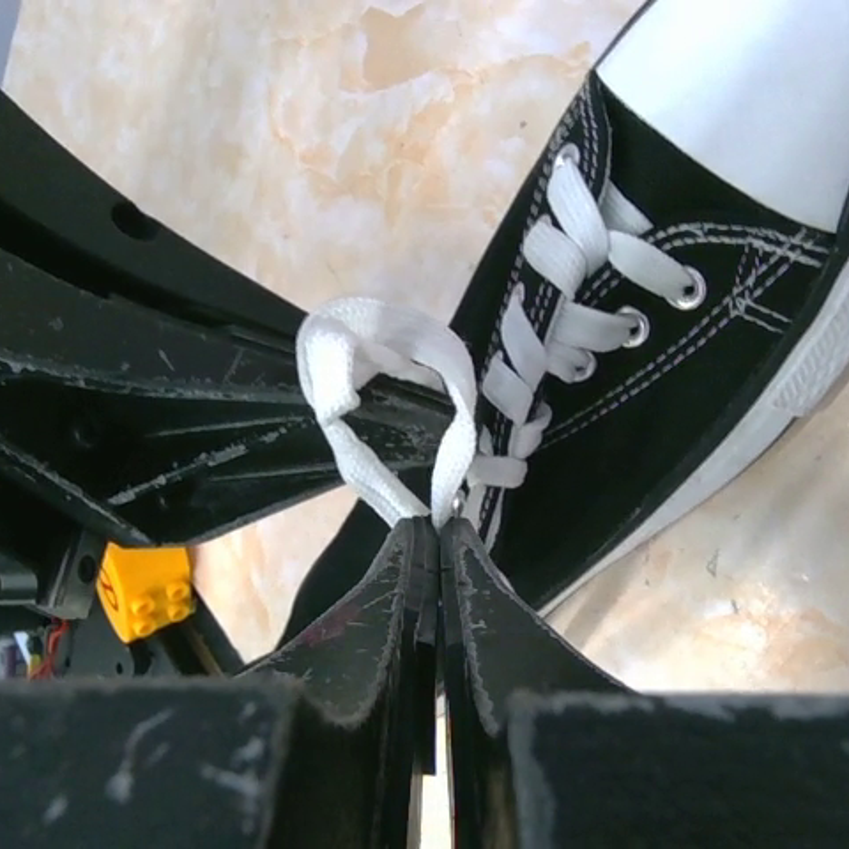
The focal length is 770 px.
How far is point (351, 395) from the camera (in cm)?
14.6
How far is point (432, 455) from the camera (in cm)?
16.4
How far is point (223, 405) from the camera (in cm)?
15.4
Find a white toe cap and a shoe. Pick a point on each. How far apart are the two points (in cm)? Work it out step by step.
White toe cap: at (736, 71), depth ~ 15.4 cm
Shoe: at (694, 260), depth ~ 16.5 cm
Offset across the image ~ 3.7 cm
Depth offset = 16.5 - 15.4 = 1.1 cm
Distance = sqrt(offset across the image**2 + depth offset**2) = sqrt(3.7**2 + 1.1**2) = 3.9 cm
